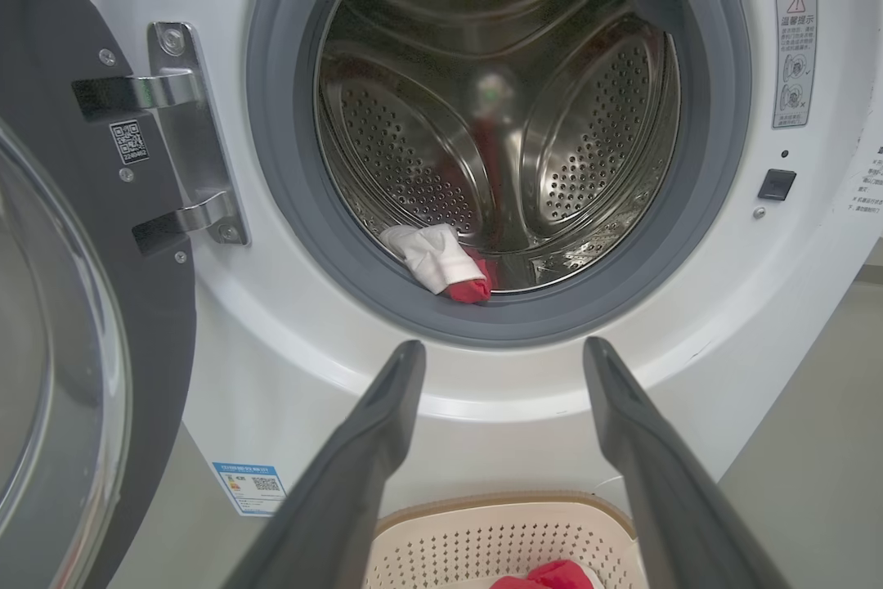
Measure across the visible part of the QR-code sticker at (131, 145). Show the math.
Real size: about 2.1 cm
Opposite edges: (122, 121), (137, 162)
Size in the image = sqrt((137 - 122)^2 + (162 - 121)^2) = 44 px
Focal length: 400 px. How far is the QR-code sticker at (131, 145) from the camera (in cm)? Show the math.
Distance = focal length * real size / size in the image = 400 * 2.1 / 44 = 19.1 cm
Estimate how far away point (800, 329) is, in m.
0.34
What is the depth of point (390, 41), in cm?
50.4
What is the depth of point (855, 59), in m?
0.23
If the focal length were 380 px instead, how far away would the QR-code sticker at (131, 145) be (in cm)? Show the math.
Distance = focal length * real size / size in the image = 380 * 2.1 / 44 = 18.1 cm
